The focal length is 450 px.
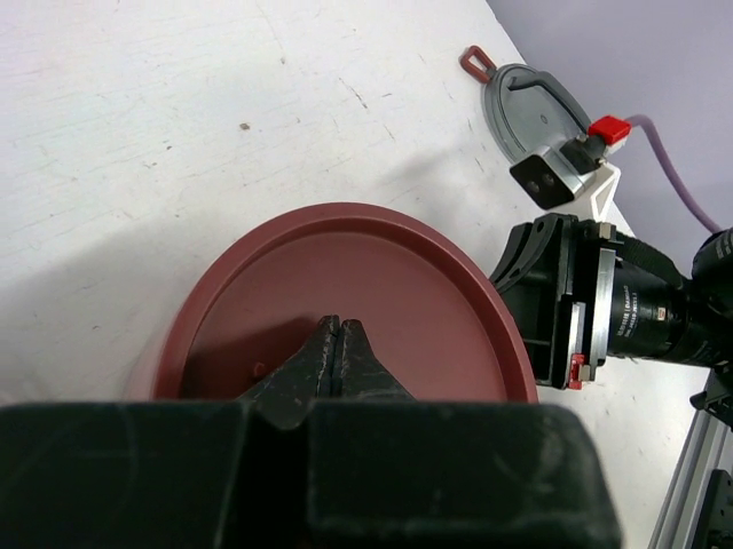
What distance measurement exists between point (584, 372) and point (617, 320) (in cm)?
3.9

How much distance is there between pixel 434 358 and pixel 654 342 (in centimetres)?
17.4

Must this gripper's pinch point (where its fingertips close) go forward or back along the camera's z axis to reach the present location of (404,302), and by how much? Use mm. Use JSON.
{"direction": "forward", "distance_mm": 22}

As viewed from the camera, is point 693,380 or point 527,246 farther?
point 693,380

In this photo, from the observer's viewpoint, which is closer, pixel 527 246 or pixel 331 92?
pixel 527 246

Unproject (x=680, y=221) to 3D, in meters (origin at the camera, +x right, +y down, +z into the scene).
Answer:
(0.397, -0.071, 0.546)

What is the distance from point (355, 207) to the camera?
0.163m

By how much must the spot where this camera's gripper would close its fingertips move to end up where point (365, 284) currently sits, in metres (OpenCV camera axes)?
(0.008, -0.015, 0.016)

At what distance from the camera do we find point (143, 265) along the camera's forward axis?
24.8cm

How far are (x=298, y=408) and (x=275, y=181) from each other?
25.2 centimetres

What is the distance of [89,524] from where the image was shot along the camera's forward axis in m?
0.029

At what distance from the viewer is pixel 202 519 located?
0.106 ft

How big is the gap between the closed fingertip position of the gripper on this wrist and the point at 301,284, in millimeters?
21

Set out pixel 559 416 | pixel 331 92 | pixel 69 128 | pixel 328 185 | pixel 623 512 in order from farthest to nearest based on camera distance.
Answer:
pixel 623 512 → pixel 331 92 → pixel 328 185 → pixel 69 128 → pixel 559 416

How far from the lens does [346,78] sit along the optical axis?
370 mm

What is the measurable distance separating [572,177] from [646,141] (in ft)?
1.124

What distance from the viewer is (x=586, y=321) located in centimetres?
24.8

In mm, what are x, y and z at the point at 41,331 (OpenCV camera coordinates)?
(-153, 25, 216)

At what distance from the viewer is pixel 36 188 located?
231 millimetres

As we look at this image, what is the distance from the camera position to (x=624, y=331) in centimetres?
25.8

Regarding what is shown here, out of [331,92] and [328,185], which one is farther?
[331,92]

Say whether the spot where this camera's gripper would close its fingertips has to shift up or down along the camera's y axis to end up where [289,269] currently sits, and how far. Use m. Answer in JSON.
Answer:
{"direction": "up", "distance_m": 0.020}

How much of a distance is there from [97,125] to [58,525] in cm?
28.2

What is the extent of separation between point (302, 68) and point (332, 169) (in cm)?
8.8

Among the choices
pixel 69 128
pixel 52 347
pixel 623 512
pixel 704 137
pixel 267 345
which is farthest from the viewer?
pixel 704 137

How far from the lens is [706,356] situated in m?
0.271

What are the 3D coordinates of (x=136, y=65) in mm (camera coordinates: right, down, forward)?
(-138, -134, 279)
